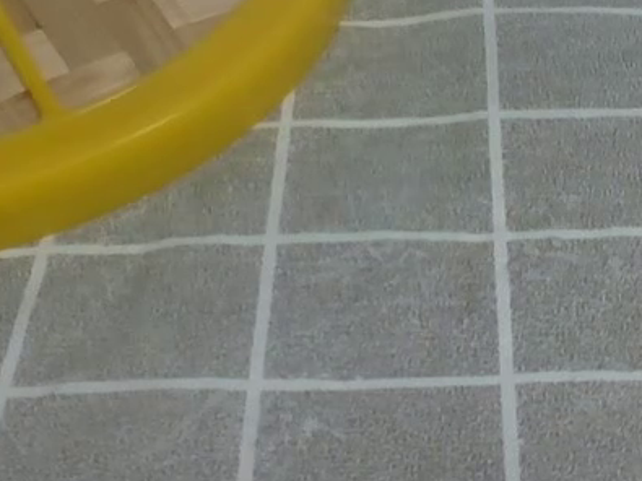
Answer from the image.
point (576,254) distance from viewpoint (inches) ... 11.3
point (542,99)/point (46,468) farther from lens ... point (542,99)
further back: point (480,299) or point (436,57) ... point (436,57)
point (454,376) depth value (inches) ... 10.6
camera depth of point (350,119) (inches) ... 12.9
direct distance point (480,299)–point (436,57) (inches) ... 3.1
